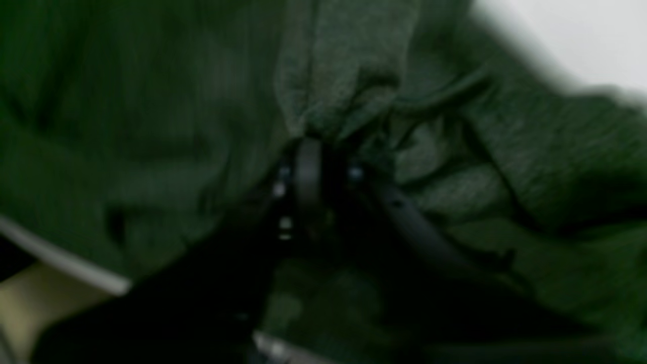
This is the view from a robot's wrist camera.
[request] How far apart are point (521, 44) and point (243, 45) in real space, point to point? A rough figure will do.
[reply] About 13 cm.
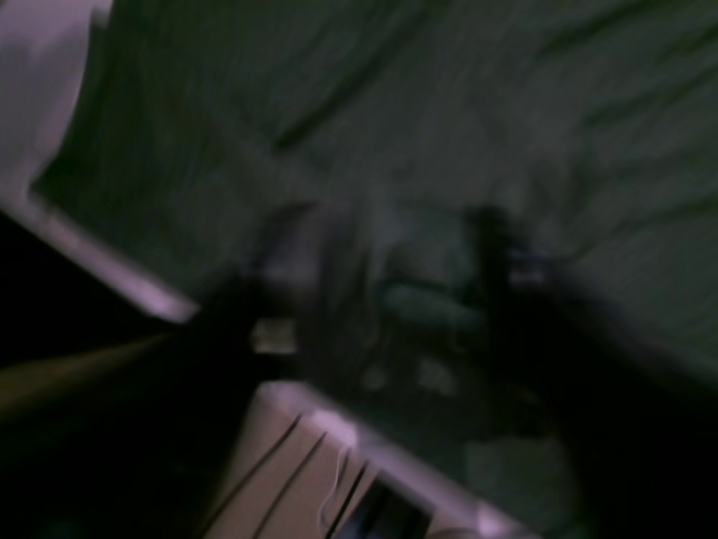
[request] How far apart are point (173, 141) and point (556, 208) in real space, point to point? A rough figure will do.
[reply] About 25 cm.
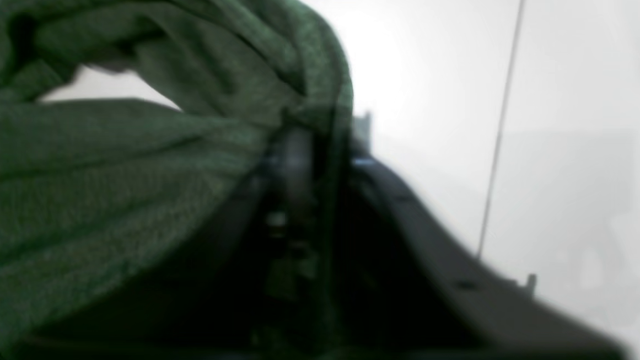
[request] How far apart are point (612, 276) and point (351, 75) in real space, point to point? A rough figure will do.
[reply] About 14 cm.
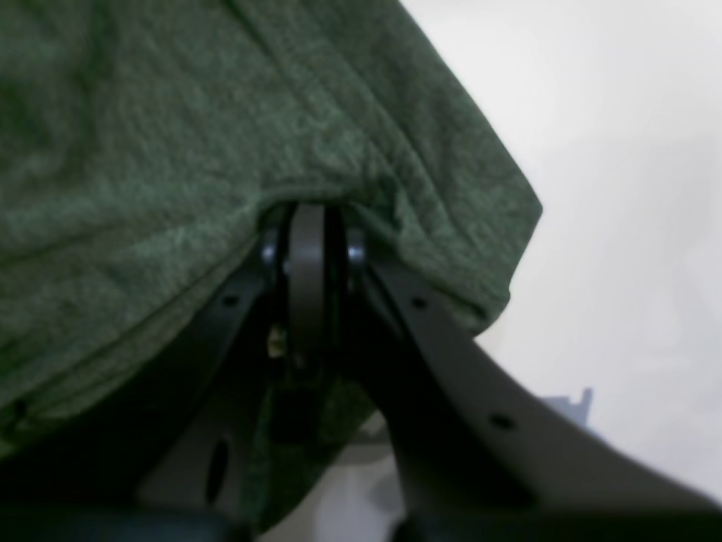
[request] How far apart are point (697, 431) and point (538, 154) in real space, point to point? A rough figure will do.
[reply] About 12 cm.
